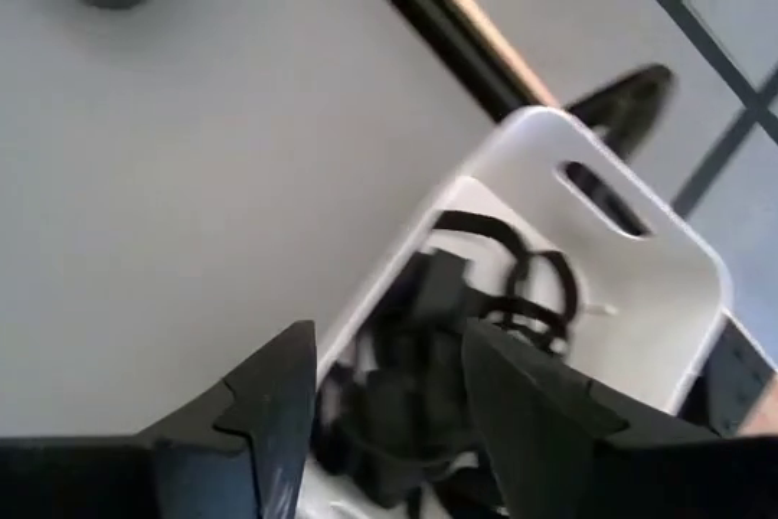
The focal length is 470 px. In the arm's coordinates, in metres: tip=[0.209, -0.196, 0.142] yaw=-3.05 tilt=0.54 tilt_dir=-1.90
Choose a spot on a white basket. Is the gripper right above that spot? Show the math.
White basket: at (654, 286)
Spot straight below the gripper: (304, 331)
Offset right in the image ≈ 0.178 m
Offset up in the image ≈ 0.024 m
Image right, in the arm's axes = (cos(yaw), sin(yaw)) = (cos(-3.05), sin(-3.05)) = (-0.996, -0.091)
Image up, in the arm's axes = (-sin(yaw), cos(yaw)) = (0.091, -0.996)
Move = offset right × image right + offset up × image up = 0.178 × (-0.996, -0.091) + 0.024 × (0.091, -0.996) = (-0.175, -0.040) m
New position = tip + move = (0.209, -0.196) + (-0.175, -0.040) = (0.034, -0.236) m
Distance to move = √((-0.175)² + (-0.040)²) = 0.180 m
Lined up (within 0.02 m)? 0.180 ≥ 0.02, so no
